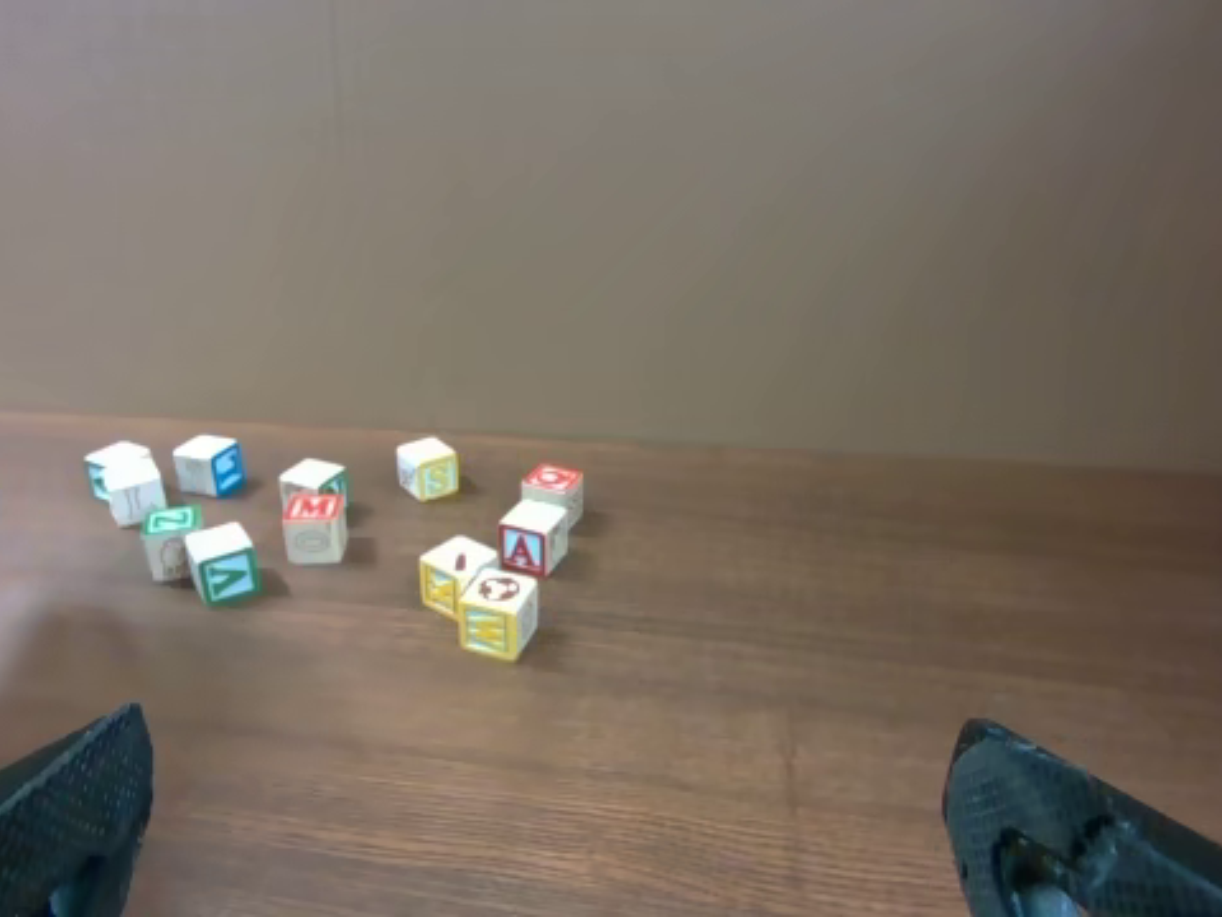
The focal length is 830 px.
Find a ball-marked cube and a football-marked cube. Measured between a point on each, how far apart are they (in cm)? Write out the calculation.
Ball-marked cube: pixel (533, 526), depth ≈ 46.1 cm
Football-marked cube: pixel (459, 559), depth ≈ 42.9 cm
Difference across the image ≈ 4.0 cm
Depth difference = 46.1 − 42.9 = 3.2 cm
Straight-line distance = √(difference across the image² + depth difference²) = √(4.0² + 3.2²) = 5.1 cm
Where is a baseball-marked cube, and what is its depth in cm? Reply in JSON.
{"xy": [210, 469], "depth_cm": 54.1}
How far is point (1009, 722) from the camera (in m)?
0.363
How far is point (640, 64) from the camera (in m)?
0.530
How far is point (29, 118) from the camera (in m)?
0.589
